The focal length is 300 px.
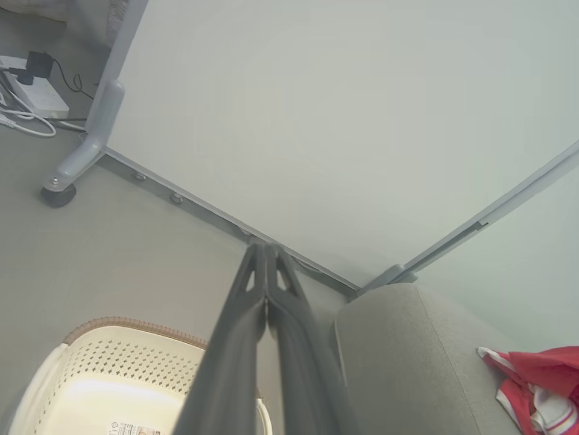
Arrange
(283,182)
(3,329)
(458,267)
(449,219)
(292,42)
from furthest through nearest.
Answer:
1. (458,267)
2. (449,219)
3. (283,182)
4. (292,42)
5. (3,329)

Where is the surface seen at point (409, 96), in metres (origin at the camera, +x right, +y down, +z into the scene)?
(0.248, -0.250, 0.620)

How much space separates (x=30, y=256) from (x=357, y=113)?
682 millimetres

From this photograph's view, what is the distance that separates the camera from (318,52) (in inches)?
21.92

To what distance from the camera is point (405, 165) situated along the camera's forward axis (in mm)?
731

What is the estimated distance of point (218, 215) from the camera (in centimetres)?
82.8

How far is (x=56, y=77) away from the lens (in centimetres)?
82.1

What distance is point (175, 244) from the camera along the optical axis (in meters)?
0.703

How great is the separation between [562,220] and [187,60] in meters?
1.058

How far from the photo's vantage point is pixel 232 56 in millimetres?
553

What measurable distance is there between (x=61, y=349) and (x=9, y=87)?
73.2cm

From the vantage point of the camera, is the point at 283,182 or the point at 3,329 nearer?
the point at 3,329

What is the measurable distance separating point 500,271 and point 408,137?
633 mm

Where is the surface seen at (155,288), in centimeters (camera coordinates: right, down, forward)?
(-27.8, 14.7, 59.3)

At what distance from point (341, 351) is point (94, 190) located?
2.191ft

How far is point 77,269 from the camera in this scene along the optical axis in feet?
1.687

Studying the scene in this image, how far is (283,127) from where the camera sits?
2.147 feet

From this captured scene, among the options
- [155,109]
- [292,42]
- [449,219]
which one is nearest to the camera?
[292,42]

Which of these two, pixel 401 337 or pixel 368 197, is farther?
pixel 368 197

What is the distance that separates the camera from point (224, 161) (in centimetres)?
70.5

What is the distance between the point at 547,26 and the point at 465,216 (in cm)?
46.5

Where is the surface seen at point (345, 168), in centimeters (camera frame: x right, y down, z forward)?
(13.5, -12.0, 73.0)

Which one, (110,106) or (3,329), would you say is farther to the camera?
(110,106)
